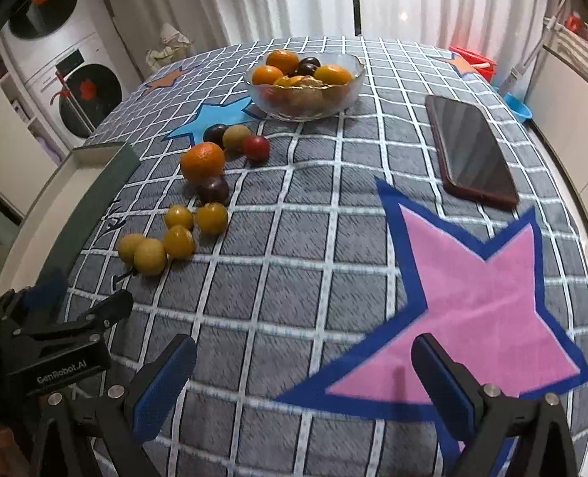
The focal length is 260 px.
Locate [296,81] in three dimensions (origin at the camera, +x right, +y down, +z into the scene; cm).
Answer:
(0.1, -15.2, 21.4)

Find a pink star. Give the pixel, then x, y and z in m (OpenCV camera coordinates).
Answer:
[476, 300], at (0.114, 0.036, 0.127)

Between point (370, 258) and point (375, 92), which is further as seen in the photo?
point (375, 92)

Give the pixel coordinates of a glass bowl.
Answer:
(305, 86)

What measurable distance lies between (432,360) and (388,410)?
1.96 inches

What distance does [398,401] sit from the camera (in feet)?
0.35

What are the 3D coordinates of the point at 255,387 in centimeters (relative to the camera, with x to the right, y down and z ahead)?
(-2.2, 8.1, 12.2)

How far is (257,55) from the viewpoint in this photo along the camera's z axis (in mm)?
403

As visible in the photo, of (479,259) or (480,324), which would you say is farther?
(479,259)

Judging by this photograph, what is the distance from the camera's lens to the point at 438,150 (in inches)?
7.68

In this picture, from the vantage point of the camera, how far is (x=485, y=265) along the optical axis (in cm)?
13.7

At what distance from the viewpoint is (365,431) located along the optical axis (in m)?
0.10

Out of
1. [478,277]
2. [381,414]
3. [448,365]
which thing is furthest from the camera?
[478,277]

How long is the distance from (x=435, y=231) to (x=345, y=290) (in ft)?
0.25

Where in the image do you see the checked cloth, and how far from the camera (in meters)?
[268, 237], 0.173 meters

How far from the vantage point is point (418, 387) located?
0.11 m

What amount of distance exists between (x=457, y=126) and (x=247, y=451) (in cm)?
32.2

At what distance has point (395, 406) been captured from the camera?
0.11m

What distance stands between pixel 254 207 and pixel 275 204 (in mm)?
17

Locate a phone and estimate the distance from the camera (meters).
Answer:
[470, 150], 0.187 meters

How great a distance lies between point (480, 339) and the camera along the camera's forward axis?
11.5cm
